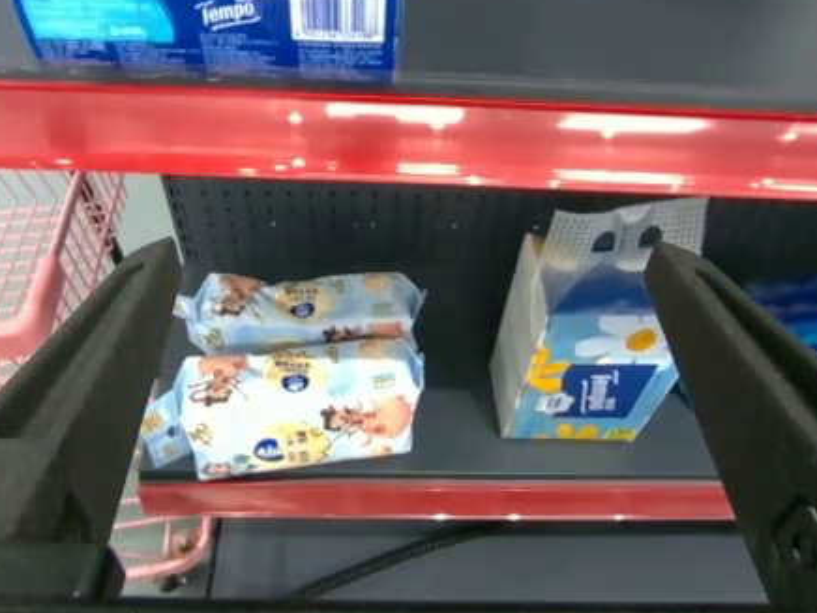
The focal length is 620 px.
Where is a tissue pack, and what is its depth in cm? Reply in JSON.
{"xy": [192, 8], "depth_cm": 25.5}
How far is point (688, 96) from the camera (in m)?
0.288
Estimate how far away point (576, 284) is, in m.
0.502
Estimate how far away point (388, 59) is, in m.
0.268
